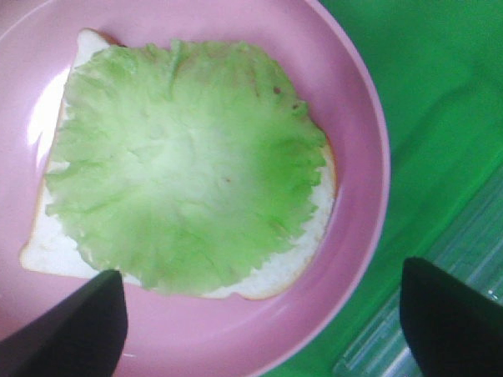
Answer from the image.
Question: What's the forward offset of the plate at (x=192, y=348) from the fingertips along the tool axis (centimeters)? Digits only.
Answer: 7.6

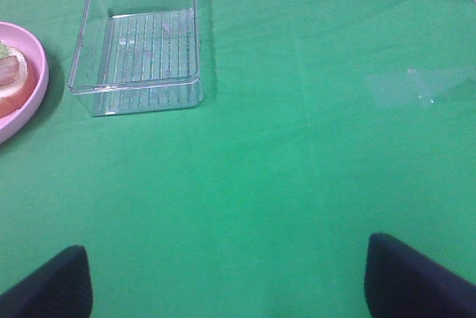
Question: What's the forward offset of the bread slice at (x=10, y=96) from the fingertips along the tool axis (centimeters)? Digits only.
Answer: 33.9

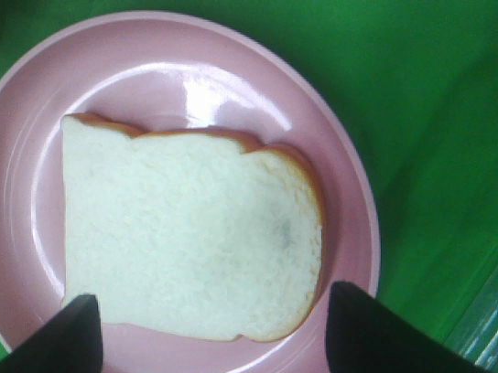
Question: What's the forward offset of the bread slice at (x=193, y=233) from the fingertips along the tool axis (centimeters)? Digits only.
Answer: 9.5

